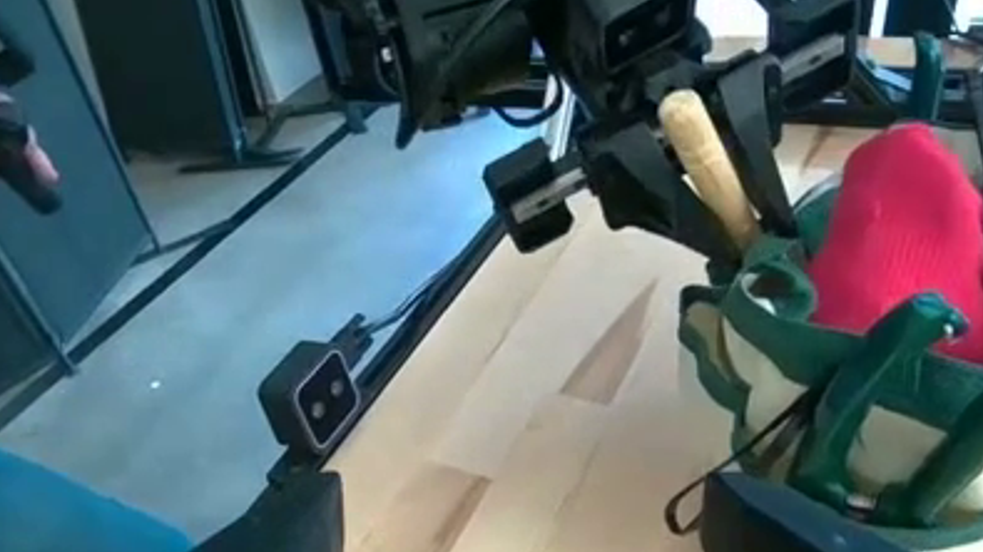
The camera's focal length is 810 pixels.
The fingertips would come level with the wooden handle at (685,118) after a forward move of 24.8 cm.
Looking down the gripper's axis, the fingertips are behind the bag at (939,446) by 11.0 cm.
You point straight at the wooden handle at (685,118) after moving 8.1 cm right and 3.3 cm up.
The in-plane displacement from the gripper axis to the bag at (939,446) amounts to 12.6 cm right and 4.8 cm down.
